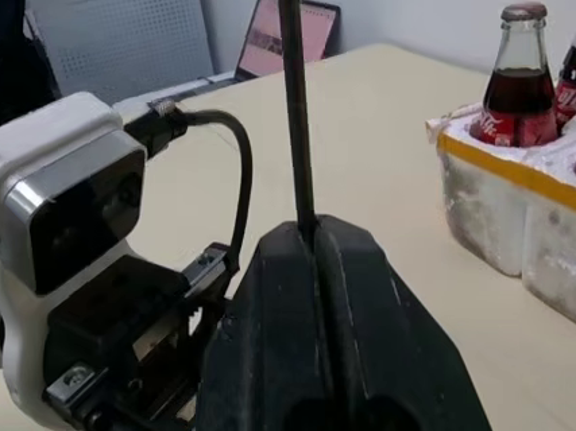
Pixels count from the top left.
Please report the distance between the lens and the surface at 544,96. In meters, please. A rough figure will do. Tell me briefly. Looks like 0.36 m.
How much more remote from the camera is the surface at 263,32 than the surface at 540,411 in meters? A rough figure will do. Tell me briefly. Approximately 0.87 m.
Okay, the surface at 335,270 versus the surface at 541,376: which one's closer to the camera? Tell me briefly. The surface at 335,270, I think.
